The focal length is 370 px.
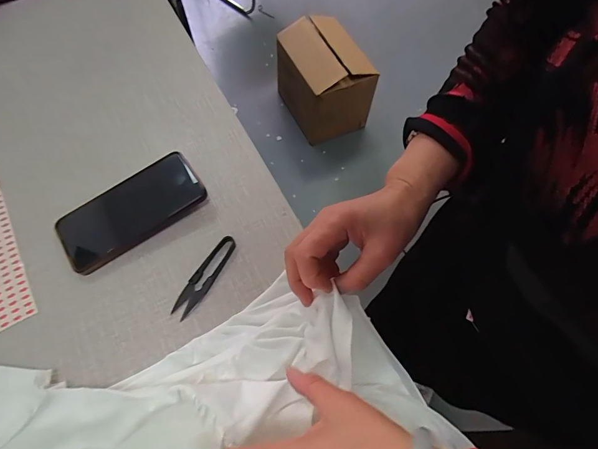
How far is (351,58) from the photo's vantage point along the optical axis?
165.8cm

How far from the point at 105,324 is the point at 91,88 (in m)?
0.343

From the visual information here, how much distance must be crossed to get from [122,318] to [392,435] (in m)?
0.279

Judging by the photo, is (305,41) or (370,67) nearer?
(305,41)

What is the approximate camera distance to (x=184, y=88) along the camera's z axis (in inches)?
21.34

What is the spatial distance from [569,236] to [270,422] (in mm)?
256

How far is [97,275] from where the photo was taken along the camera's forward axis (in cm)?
39.5

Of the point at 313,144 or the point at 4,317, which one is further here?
the point at 313,144

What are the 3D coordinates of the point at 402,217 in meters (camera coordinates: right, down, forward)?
(0.086, -0.006, 0.307)

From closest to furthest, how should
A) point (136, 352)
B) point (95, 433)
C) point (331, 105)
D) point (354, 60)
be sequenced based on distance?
point (95, 433), point (136, 352), point (331, 105), point (354, 60)

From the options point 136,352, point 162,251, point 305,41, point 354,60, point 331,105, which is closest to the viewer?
point 136,352

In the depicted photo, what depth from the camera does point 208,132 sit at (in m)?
0.492

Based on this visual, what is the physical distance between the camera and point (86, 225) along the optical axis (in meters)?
0.400

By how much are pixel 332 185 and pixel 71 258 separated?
1196mm

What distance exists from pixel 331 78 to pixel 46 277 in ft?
5.055

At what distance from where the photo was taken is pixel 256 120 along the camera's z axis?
5.309 ft

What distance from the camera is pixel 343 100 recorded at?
1.377 meters

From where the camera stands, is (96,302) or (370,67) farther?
(370,67)

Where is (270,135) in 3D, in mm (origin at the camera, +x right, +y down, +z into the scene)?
(-122, -383, 1563)

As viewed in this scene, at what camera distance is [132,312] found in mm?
378

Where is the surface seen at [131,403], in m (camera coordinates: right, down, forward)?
(-0.136, 0.146, 0.297)

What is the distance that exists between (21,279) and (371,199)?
0.380m

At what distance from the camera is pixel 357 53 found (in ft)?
5.456
